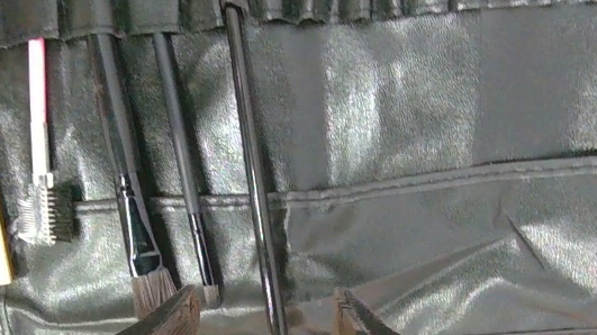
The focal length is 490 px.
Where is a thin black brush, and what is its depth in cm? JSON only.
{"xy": [160, 38], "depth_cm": 18.1}
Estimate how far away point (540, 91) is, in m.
0.18
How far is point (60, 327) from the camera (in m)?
0.21
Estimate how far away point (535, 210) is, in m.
0.19
